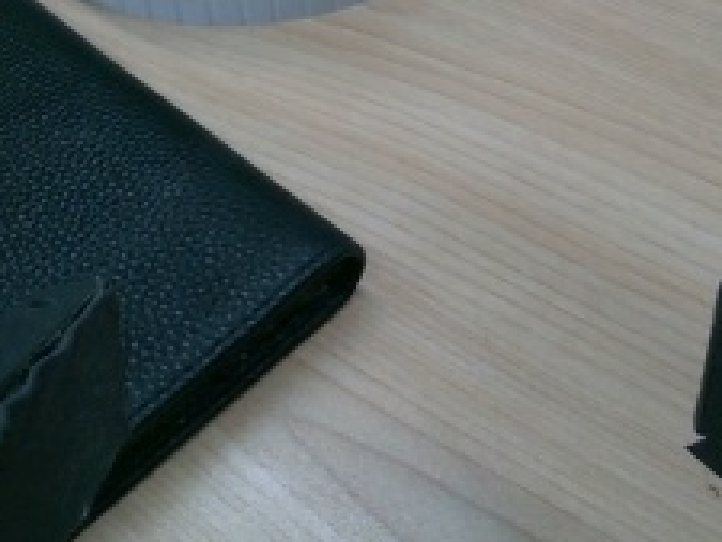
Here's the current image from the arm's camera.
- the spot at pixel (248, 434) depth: 144 millimeters
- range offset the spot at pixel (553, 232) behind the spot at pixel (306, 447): 33 millimeters
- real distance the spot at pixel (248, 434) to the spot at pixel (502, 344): 59 millimeters
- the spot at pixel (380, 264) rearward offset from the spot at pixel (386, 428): 24 millimeters
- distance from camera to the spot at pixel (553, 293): 165 millimeters
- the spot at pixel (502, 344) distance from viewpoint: 157 millimeters
